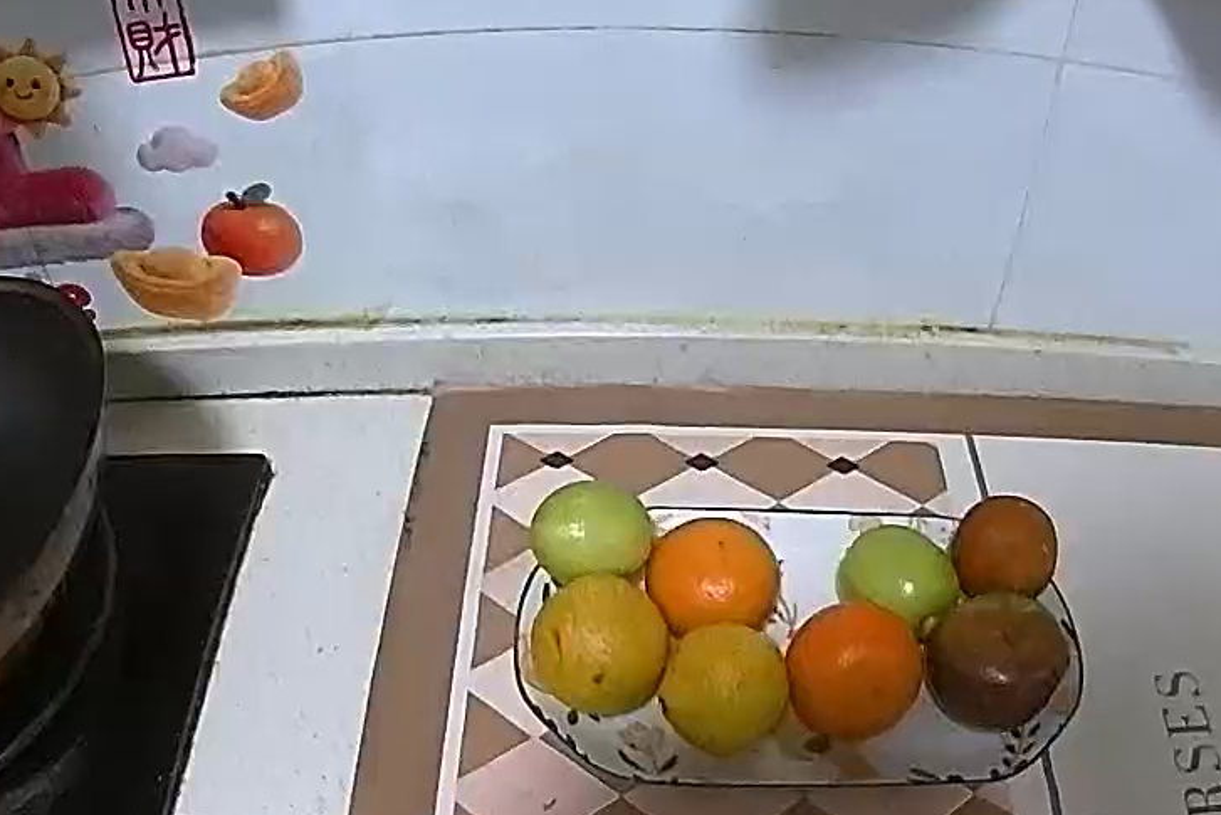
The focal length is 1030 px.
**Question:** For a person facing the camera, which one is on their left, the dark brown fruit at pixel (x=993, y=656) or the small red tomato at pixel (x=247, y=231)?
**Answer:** The dark brown fruit.

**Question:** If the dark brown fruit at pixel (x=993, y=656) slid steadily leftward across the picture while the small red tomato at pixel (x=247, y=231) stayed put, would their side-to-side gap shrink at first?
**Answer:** Yes.

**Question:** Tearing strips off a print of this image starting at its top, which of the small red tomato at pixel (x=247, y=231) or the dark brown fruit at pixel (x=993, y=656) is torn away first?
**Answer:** The small red tomato.

